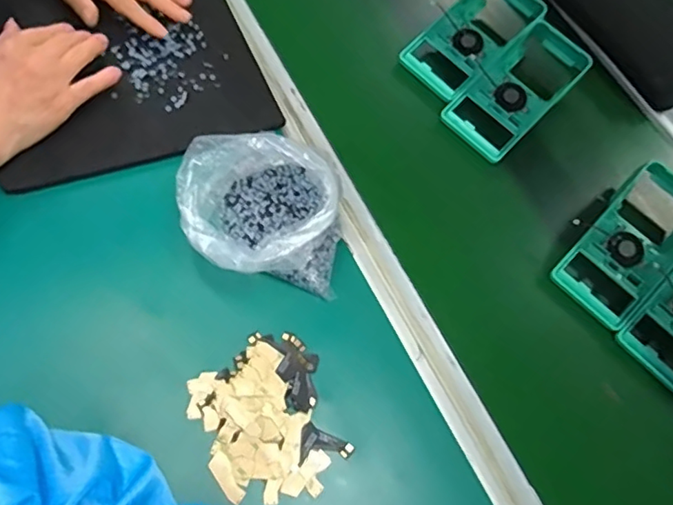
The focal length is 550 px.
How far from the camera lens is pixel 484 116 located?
607 millimetres

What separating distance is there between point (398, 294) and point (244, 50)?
0.971 ft

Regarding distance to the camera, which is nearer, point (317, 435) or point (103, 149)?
point (317, 435)

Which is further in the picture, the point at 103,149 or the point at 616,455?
the point at 616,455

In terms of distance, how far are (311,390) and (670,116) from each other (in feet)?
1.884

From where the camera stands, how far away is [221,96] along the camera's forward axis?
0.524 m

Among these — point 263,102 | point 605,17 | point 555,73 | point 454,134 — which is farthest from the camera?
point 605,17

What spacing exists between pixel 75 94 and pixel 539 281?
1.537 feet

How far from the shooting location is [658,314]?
522 millimetres

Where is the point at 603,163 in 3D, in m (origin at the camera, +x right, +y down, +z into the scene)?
(0.295, -0.098, 0.622)

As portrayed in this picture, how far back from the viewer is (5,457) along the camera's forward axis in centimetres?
29.1

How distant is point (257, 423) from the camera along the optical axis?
1.331 feet

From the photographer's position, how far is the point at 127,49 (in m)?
0.525

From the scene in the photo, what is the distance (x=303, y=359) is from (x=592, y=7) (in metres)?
0.616

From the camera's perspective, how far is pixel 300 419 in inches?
16.45

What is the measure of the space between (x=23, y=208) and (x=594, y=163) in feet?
1.878

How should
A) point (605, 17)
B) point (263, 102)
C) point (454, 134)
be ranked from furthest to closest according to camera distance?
1. point (605, 17)
2. point (454, 134)
3. point (263, 102)

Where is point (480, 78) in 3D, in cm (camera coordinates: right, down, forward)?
(15.5, -18.8, 60.1)

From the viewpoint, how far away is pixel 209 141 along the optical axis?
434 mm

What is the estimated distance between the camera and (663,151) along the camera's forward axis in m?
0.655

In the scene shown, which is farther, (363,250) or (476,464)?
(363,250)

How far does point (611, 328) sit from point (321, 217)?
0.999 feet

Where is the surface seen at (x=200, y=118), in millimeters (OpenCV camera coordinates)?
(-127, -125, 510)
